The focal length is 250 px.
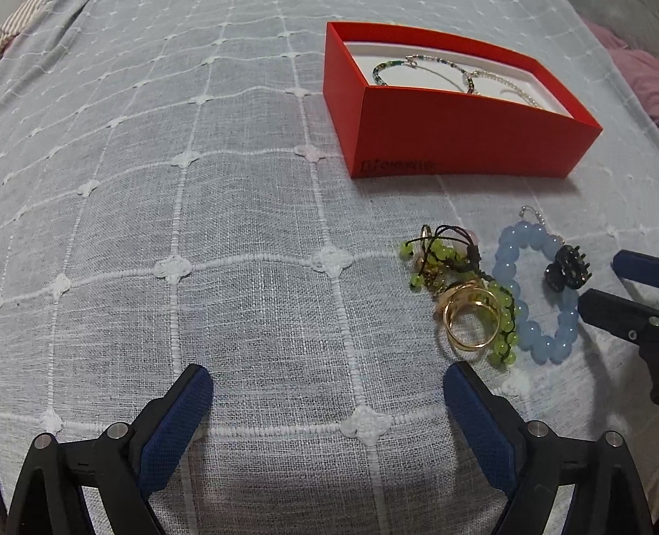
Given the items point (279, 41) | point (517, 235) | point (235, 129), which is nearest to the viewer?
point (517, 235)

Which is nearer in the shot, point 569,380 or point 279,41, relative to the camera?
point 569,380

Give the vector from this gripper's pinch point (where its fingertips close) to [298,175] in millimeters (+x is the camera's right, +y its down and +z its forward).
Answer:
(-16, -87, 19)

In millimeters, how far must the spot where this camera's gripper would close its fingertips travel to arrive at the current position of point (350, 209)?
69

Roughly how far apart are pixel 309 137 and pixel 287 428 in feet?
0.50

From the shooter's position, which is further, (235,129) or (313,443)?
(235,129)

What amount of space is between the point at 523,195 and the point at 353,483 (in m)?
0.19

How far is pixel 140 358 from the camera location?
0.10 meters

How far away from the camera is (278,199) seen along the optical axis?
14.1 cm

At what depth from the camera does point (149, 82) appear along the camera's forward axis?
19.6 cm

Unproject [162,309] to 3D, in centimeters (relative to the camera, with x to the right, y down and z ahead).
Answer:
(-7.1, 1.4, 11.3)

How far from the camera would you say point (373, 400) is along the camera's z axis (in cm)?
10.4

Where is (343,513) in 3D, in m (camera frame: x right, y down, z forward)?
(0.005, 0.086, 0.084)

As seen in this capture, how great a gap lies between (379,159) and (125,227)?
0.14 m

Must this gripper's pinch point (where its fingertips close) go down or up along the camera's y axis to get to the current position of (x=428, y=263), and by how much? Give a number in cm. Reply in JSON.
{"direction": "up", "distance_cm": 4.0}

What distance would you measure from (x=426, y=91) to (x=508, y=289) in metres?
0.10

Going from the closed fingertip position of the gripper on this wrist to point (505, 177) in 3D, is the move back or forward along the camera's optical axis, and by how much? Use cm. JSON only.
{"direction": "forward", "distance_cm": 3.5}

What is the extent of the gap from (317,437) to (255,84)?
0.23 meters

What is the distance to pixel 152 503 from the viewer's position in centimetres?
7.7

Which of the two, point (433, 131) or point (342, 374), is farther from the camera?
point (433, 131)

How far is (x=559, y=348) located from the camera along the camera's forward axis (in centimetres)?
11.6

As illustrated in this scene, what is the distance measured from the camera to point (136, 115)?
0.564ft

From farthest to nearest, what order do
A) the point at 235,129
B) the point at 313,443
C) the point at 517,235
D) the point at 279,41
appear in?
the point at 279,41
the point at 235,129
the point at 517,235
the point at 313,443

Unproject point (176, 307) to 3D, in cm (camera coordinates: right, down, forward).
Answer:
(-6.4, 1.3, 11.4)

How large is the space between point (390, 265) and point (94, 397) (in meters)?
0.15

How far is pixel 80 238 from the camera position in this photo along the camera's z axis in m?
0.12

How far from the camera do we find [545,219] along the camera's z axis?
0.15 metres
